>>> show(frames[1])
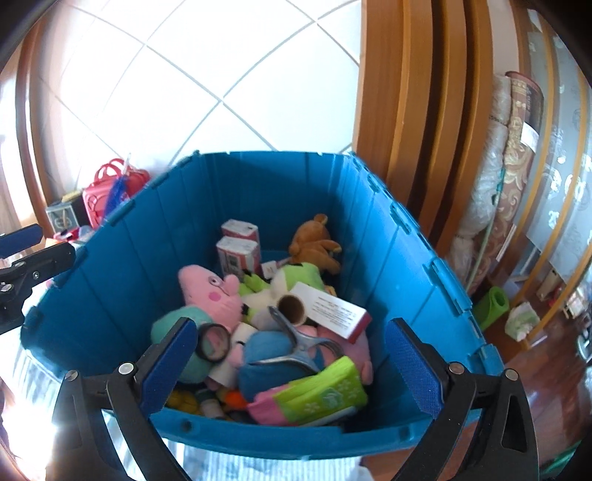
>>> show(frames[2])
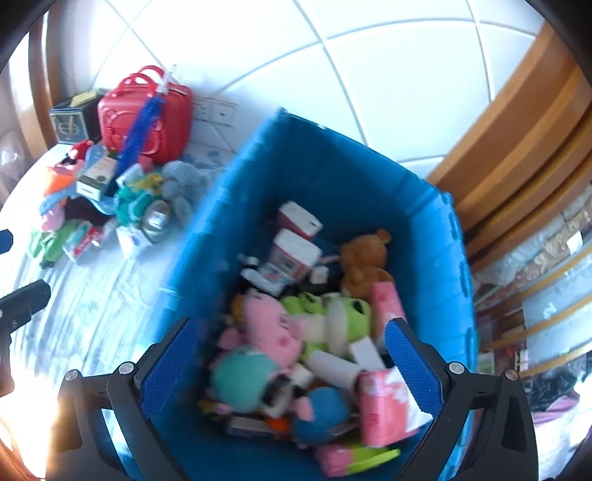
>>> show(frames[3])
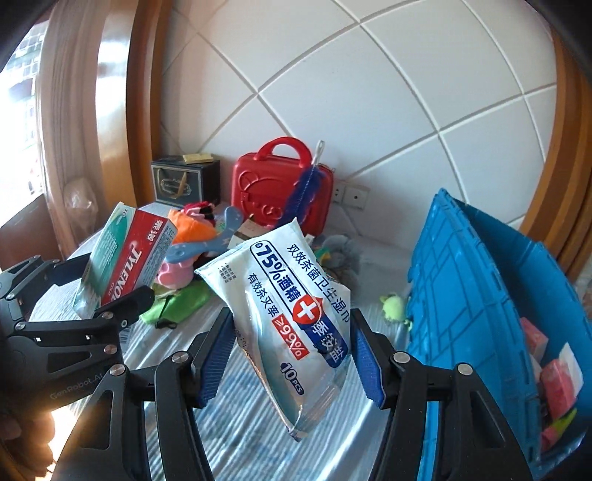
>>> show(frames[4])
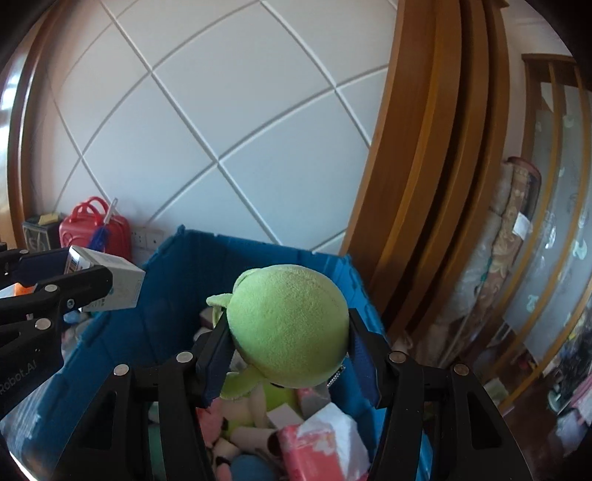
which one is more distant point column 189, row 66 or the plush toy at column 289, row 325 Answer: point column 189, row 66
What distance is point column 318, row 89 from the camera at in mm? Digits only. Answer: 509
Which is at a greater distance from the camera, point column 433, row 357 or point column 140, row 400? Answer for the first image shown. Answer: point column 433, row 357
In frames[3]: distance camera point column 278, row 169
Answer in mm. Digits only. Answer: 532
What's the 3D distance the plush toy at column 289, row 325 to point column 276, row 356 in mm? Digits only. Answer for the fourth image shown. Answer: 16
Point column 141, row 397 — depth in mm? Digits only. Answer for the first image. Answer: 49
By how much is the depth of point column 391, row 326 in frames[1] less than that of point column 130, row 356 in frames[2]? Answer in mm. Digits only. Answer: 238
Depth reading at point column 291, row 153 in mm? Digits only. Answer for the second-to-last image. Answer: 629
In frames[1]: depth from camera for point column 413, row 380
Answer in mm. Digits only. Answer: 73
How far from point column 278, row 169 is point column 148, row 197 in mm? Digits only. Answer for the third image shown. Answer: 581
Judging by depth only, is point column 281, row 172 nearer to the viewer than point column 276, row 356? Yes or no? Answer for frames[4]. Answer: no
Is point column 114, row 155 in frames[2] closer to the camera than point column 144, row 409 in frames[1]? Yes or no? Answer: no
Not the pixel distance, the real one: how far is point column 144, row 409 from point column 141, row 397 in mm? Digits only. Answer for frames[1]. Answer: 4
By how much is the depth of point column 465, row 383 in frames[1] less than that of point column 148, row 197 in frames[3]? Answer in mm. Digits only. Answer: 705
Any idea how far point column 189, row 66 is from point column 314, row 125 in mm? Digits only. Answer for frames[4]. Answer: 405
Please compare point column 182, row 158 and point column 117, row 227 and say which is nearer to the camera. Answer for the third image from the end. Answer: point column 117, row 227
